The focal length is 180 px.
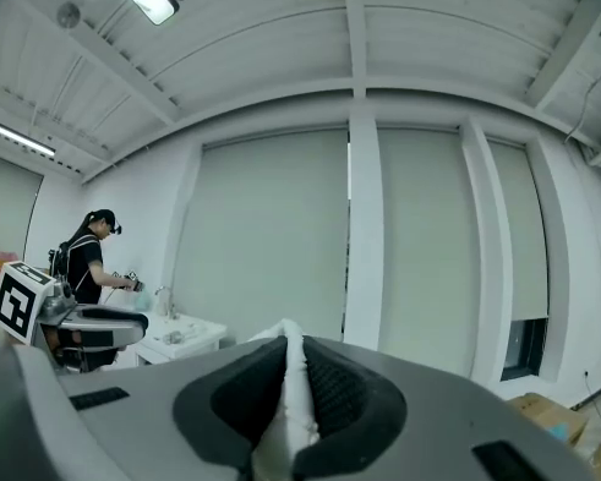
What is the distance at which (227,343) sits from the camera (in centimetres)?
127.0

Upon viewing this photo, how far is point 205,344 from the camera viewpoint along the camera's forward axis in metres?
0.964

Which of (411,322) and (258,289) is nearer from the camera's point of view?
(411,322)

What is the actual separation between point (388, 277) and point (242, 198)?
1281 mm

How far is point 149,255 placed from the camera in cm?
145.8

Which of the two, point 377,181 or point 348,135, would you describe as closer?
point 377,181

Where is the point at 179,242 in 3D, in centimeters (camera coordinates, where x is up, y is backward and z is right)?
(-1.7, -157.6, -115.1)

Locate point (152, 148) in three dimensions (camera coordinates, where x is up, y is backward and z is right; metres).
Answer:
(1.204, -1.881, -1.909)

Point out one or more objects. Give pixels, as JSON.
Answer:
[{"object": "mat", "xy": [293, 389]}]

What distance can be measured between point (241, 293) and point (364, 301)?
88.0 centimetres

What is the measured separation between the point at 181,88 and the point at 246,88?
687mm

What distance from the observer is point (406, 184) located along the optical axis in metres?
1.239

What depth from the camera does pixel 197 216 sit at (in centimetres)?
159.2

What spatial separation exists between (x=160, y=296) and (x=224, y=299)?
19.68 inches

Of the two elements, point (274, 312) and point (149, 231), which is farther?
point (149, 231)

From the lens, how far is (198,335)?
979mm

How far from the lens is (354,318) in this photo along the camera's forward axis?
100.3 cm

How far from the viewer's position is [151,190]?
5.473ft
